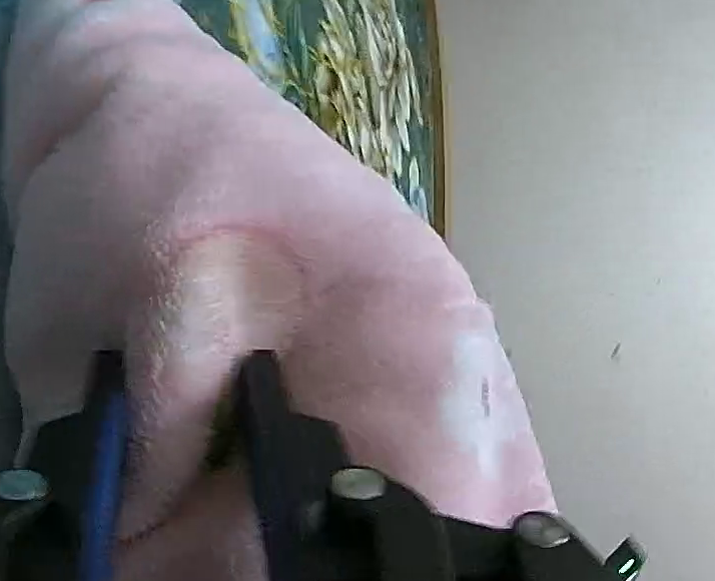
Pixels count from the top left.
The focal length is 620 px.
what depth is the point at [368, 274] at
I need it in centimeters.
13 cm
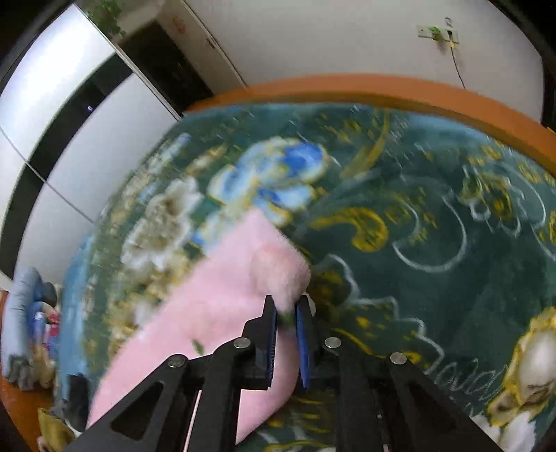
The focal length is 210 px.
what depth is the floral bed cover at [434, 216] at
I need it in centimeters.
14 cm
